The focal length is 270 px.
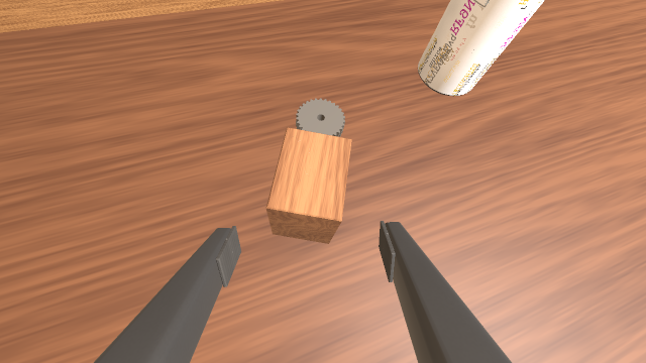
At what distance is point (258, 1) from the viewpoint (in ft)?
4.584

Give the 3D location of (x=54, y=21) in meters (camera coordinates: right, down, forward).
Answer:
(-1.186, -0.705, 1.189)

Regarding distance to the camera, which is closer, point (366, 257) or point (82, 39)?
point (366, 257)

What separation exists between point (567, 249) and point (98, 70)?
1.513 feet

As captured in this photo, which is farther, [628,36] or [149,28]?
[628,36]

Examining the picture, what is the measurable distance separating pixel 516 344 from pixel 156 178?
30.3 cm

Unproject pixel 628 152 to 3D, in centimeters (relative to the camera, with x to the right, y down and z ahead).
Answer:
(32.7, -3.1, 28.9)

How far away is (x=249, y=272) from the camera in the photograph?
198 millimetres

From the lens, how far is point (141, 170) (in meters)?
0.222

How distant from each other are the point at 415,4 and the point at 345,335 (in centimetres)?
40.2

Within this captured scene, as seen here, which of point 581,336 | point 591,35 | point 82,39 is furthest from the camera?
point 591,35

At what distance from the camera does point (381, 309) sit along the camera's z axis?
197 millimetres

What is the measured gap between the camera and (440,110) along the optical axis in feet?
0.939

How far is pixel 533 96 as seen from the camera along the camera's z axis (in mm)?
311

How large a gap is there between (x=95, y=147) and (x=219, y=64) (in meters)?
0.137

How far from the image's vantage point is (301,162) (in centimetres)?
17.0

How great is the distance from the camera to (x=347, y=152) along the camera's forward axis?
17.7 cm
